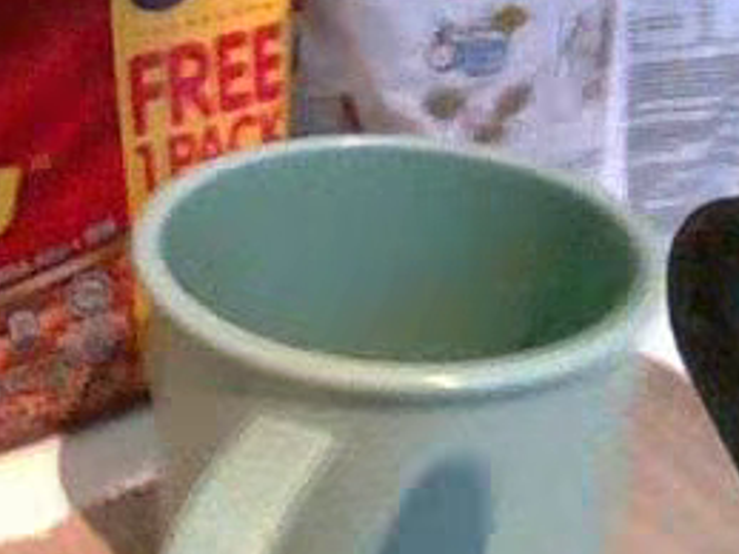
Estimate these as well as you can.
Input: Let me know the depth of pixel column 72, row 158. Use cm.
Output: About 24.1 centimetres from the camera.
Input: Could you check if the green mug near column 375, row 466 is closer to the camera than 36 centimetres? Answer yes or no.
Output: Yes
Input: Can you see whether pixel column 166, row 335 or pixel column 81, row 284 is farther from the camera?
Output: I think pixel column 81, row 284.
Input: Pixel column 289, row 261 — depth, in cm?
Output: I'd say 22.1 centimetres.
Input: Between pixel column 534, row 486 and pixel column 449, row 267, which is at greater depth?
Output: Farther: pixel column 449, row 267
